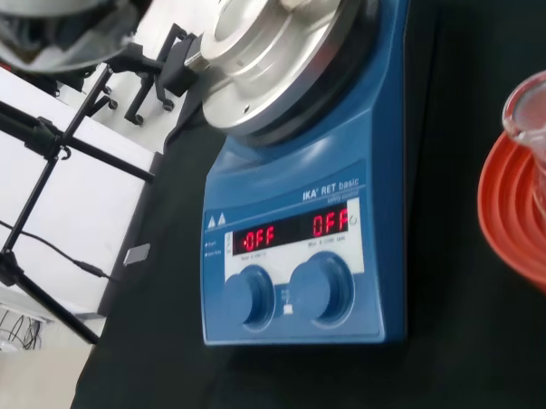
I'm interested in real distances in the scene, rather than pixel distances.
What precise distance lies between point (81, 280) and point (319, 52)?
204.2 cm

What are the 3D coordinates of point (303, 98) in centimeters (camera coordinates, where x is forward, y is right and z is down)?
(32.9, 1.8, -6.4)

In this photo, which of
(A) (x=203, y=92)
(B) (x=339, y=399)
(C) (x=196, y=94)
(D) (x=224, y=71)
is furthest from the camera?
(C) (x=196, y=94)

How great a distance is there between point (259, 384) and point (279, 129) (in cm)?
16.5

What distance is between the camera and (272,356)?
361 millimetres

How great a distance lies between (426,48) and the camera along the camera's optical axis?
1.190 ft

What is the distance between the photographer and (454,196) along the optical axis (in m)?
0.31

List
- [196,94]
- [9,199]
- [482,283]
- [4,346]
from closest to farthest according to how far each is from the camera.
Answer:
1. [482,283]
2. [196,94]
3. [9,199]
4. [4,346]

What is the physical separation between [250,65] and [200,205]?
0.22 m

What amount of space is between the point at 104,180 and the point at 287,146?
2062 millimetres

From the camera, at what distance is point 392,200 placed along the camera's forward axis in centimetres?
29.5

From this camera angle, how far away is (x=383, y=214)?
0.29 metres

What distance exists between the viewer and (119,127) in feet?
9.89

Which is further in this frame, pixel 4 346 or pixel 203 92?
pixel 4 346

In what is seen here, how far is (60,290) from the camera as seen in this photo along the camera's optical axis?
2103mm

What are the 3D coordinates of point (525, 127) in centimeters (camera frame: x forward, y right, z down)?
(18.5, 8.4, -2.6)

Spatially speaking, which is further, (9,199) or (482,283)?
(9,199)

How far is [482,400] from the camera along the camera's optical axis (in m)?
0.25

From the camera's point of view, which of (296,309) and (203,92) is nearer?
(296,309)

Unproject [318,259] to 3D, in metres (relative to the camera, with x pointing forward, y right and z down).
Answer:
(0.305, 0.025, 0.030)

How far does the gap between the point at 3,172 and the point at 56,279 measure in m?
0.44

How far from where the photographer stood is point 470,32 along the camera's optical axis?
362mm

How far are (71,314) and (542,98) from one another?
2.333ft
